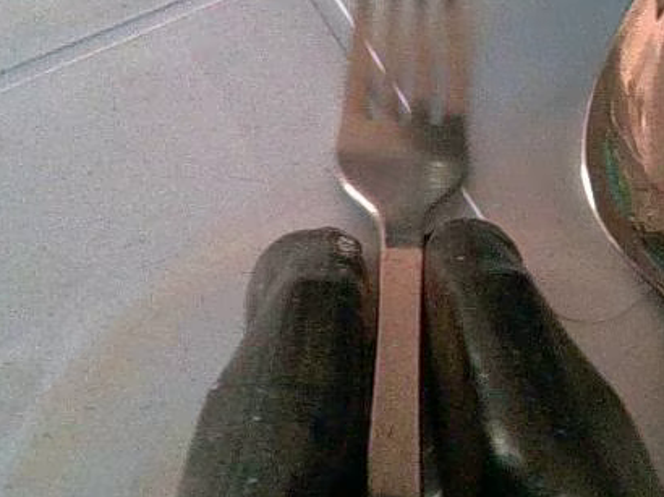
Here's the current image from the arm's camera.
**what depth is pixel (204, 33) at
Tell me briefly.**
Around 0.131 meters.

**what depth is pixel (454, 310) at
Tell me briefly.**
Around 0.074 meters.

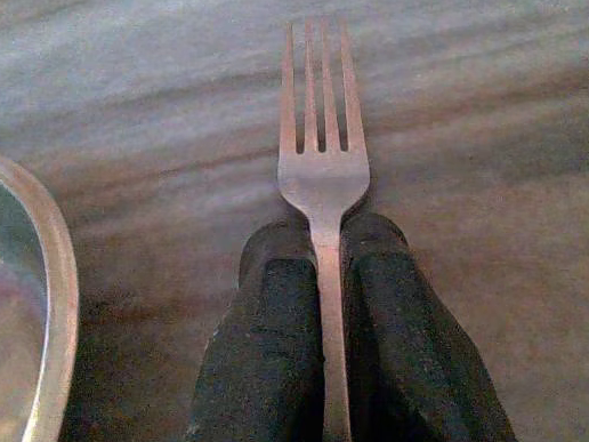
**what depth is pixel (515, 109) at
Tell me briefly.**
Around 0.115 meters.

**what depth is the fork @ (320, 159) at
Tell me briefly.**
Around 0.121 meters.

